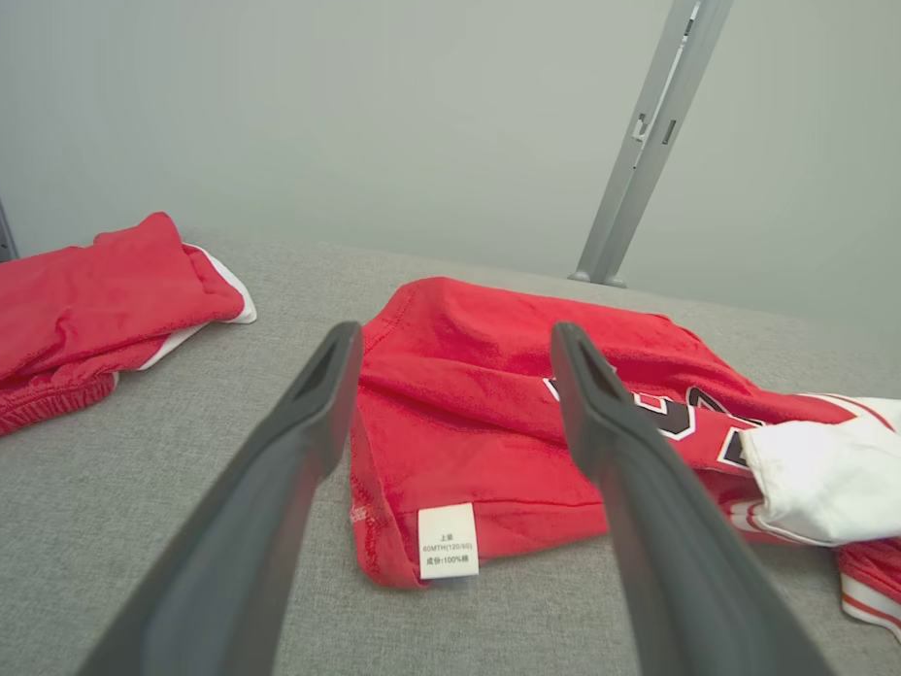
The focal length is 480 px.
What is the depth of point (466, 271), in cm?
48.1
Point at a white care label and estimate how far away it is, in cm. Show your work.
Position in the image: (446, 523)
Edge pixels: (418, 544), (476, 538)
Size in pixels = sqrt((476 - 418)^2 + (544 - 538)^2) = 58 px
True size ≈ 2.6 cm
Depth = focal length * true size / size in pixels = 480 * 2.6 / 58 = 21.5 cm
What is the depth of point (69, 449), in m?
0.242
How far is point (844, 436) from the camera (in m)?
0.251
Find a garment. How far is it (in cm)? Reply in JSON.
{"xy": [458, 431], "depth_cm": 27.4}
